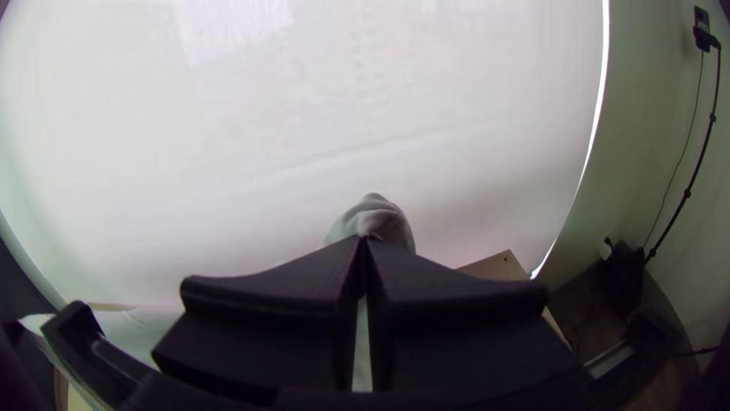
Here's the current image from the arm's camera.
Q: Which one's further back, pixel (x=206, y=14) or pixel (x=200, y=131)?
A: pixel (x=200, y=131)
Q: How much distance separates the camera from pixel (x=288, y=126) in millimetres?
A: 305
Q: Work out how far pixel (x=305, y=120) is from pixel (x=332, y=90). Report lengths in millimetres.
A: 51
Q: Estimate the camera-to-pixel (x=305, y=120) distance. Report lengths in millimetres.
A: 305
